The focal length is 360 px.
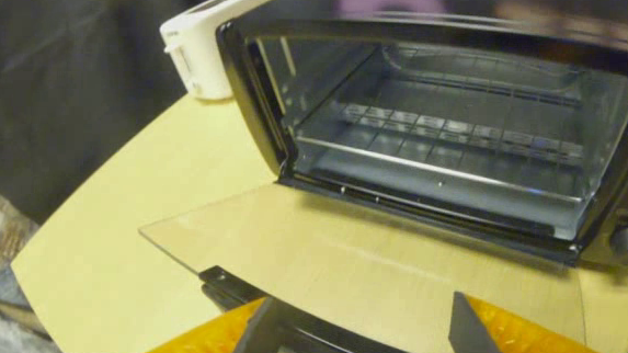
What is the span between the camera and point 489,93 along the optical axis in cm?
34.8

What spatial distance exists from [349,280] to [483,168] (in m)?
0.153

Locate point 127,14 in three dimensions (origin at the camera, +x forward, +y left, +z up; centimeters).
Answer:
(64.7, 43.3, 39.7)

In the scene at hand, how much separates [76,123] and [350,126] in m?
0.662

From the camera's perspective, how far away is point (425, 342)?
20.9 centimetres

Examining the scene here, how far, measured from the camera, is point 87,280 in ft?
1.128

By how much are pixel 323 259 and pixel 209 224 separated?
0.132 meters

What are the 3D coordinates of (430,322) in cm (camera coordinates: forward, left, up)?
(21.8, -7.5, -11.6)

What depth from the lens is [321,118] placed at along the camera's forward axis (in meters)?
0.329

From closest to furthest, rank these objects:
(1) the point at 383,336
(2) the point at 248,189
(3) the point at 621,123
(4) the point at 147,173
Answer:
(3) the point at 621,123 < (1) the point at 383,336 < (2) the point at 248,189 < (4) the point at 147,173

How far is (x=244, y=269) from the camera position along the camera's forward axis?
0.298 metres

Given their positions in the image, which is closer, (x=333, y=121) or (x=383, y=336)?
(x=383, y=336)

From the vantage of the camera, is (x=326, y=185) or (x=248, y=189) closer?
(x=326, y=185)

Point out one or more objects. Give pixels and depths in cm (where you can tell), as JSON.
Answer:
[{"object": "wire rack", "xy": [452, 134]}, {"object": "white appliance", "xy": [205, 35], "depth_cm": 47.9}, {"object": "pale table", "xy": [124, 238], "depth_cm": 37.4}]

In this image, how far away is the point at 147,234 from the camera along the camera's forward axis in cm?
36.6

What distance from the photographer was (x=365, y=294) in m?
0.249

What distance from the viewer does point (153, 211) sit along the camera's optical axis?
0.391m

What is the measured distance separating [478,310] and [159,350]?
117mm
